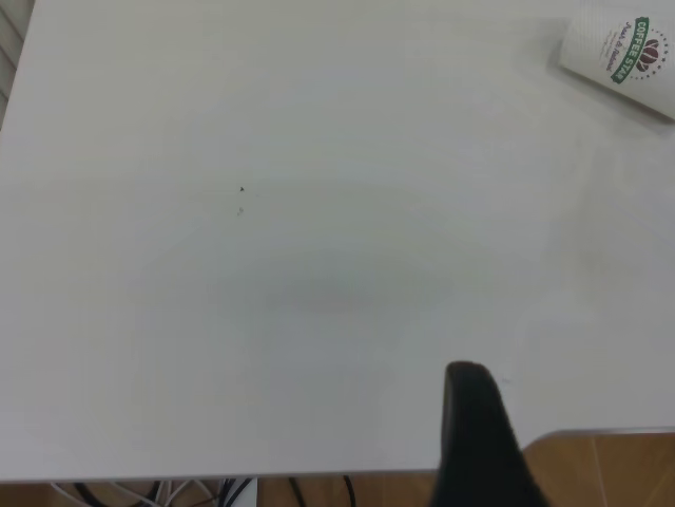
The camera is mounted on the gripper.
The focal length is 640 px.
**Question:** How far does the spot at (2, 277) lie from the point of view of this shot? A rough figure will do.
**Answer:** about 0.51 m

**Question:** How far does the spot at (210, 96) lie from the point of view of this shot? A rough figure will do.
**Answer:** about 0.59 m

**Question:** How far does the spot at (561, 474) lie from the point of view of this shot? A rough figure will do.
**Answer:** about 1.39 m

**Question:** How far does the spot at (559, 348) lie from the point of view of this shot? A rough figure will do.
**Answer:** about 0.49 m

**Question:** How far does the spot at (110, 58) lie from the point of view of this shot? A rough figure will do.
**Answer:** about 0.61 m

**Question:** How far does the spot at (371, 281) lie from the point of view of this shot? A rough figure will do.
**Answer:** about 0.51 m

